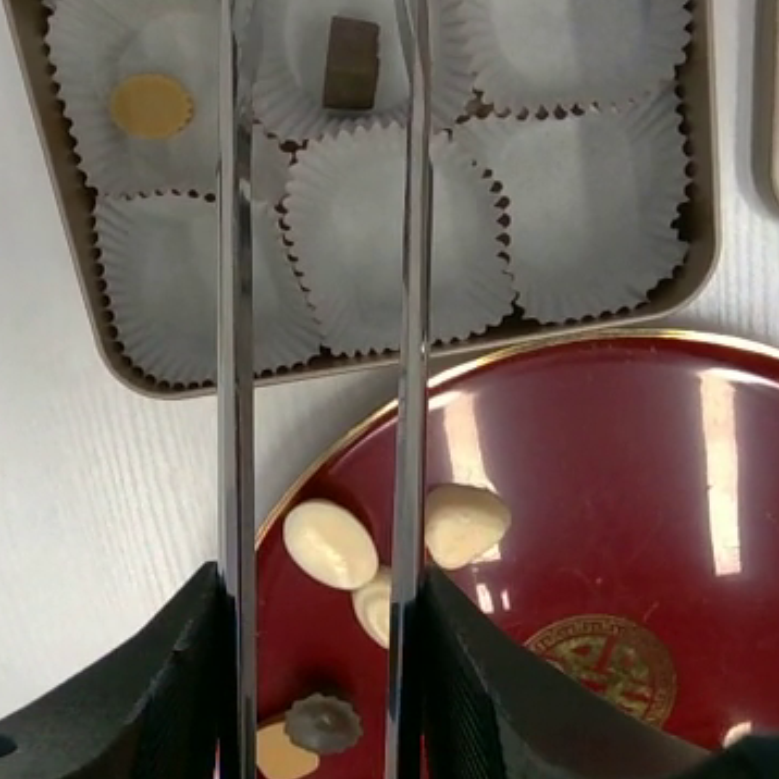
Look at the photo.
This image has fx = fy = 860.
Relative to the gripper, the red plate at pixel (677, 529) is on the right.
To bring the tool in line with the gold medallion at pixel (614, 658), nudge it right.
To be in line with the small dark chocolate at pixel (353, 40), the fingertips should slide 0.9 centimetres to the right.
